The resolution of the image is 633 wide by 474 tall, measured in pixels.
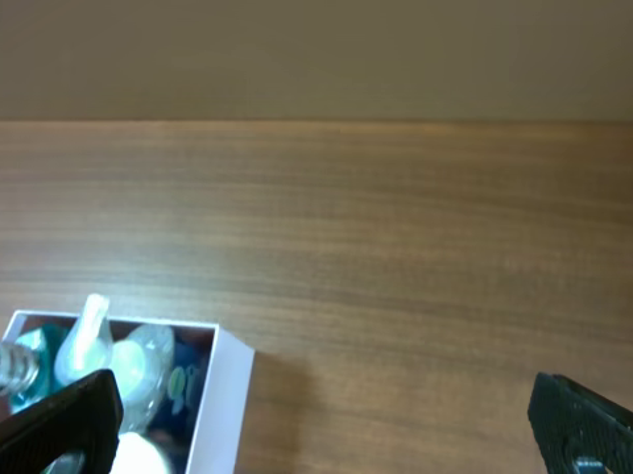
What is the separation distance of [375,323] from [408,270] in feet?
0.209

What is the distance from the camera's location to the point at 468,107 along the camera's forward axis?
477 millimetres

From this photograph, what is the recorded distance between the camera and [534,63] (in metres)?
0.410

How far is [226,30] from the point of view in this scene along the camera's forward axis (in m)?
0.438

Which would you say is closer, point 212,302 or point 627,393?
point 627,393

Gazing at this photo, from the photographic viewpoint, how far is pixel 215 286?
460mm

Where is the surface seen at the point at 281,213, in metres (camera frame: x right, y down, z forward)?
(-0.039, -0.026, 0.486)

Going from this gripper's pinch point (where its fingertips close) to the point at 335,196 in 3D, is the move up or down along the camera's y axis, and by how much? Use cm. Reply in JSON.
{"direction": "up", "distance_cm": 8.0}

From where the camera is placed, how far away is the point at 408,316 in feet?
1.338

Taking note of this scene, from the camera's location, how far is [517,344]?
0.378 metres

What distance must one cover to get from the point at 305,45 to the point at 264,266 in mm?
234

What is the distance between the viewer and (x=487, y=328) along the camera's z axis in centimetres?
38.9

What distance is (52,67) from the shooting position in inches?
20.88

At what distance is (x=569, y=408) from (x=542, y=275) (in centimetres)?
36.3

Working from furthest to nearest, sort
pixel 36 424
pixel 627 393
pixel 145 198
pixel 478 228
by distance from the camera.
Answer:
pixel 145 198 > pixel 478 228 > pixel 627 393 > pixel 36 424

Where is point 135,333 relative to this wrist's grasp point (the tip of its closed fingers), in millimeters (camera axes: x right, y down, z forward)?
(-144, 40, 241)

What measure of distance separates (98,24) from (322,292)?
368mm

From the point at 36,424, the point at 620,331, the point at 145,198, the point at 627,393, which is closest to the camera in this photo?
the point at 36,424

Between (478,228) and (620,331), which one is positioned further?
(478,228)

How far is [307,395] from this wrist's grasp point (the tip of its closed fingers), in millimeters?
318

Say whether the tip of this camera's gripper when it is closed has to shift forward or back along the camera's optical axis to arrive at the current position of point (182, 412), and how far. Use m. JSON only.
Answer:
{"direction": "forward", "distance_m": 0.247}

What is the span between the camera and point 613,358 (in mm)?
357

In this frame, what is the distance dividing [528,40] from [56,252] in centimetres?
56.2

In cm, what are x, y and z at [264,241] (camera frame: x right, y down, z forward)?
(-5.7, 0.5, 47.4)

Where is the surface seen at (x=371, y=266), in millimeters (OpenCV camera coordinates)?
(57, 30, 438)

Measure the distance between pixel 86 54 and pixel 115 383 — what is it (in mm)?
520
